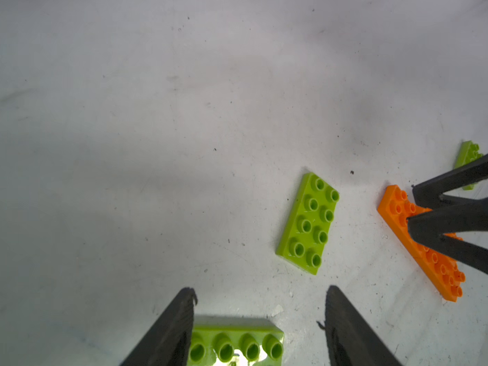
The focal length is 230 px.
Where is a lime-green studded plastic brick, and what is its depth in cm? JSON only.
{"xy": [300, 248], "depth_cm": 15.8}
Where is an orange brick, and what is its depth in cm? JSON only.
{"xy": [397, 208], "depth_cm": 21.7}
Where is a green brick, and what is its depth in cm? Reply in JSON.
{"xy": [468, 153], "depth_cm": 31.0}
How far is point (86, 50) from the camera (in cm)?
13.1
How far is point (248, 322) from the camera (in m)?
0.14
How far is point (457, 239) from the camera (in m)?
0.13
